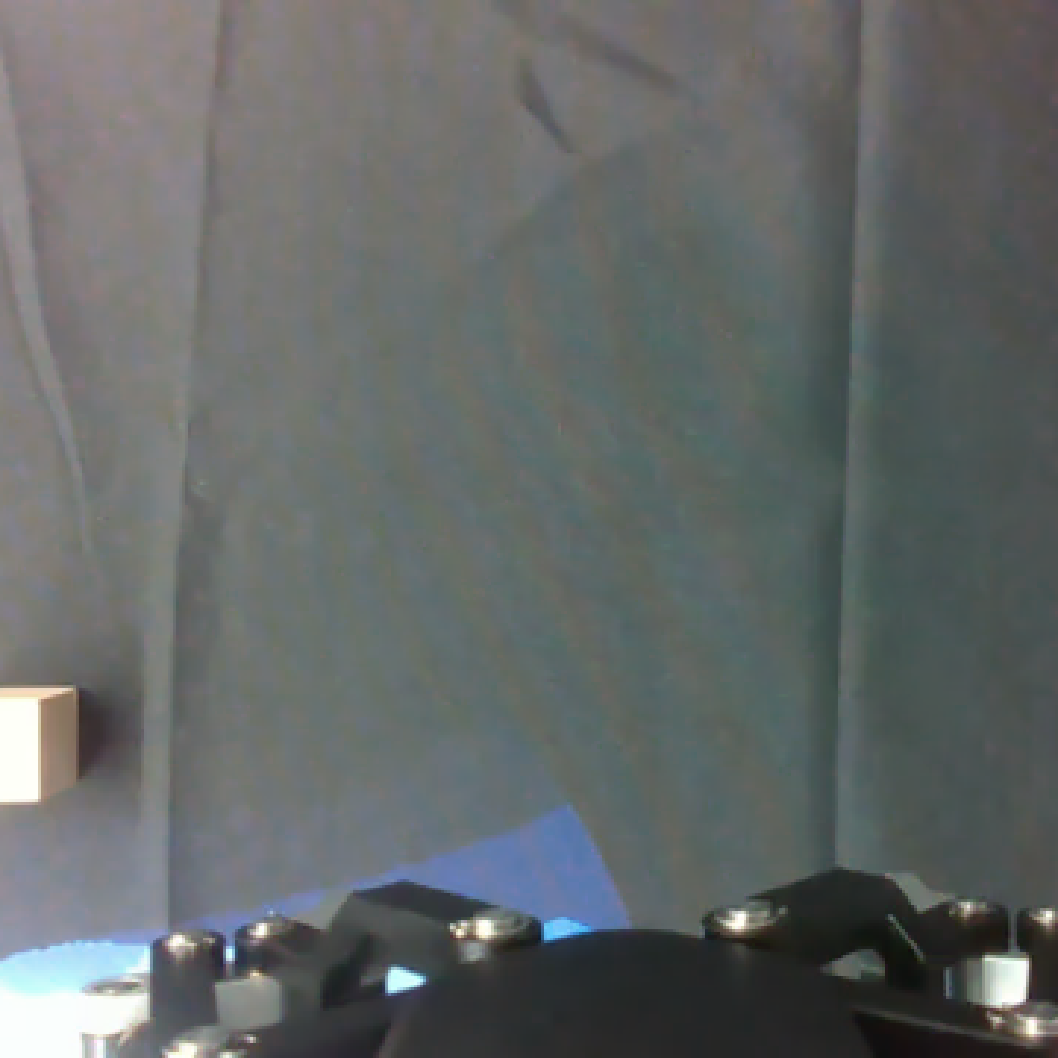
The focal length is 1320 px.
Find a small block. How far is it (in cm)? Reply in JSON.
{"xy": [1, 745], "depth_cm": 38.1}
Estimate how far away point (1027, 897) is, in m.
0.415
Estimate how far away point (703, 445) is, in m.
0.413
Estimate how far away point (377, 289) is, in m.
0.410
